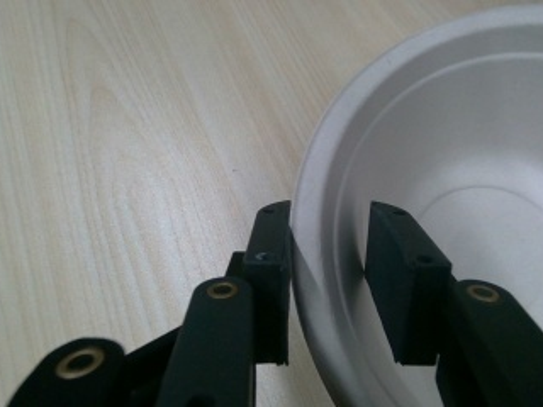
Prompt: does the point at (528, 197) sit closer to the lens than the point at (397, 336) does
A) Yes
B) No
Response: B)

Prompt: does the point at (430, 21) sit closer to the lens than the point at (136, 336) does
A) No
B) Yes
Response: A)

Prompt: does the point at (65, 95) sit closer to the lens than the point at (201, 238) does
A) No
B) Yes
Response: A)

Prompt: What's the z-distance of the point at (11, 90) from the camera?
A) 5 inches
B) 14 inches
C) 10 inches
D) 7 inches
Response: D)

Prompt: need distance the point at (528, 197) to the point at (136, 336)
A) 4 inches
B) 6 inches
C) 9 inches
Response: B)

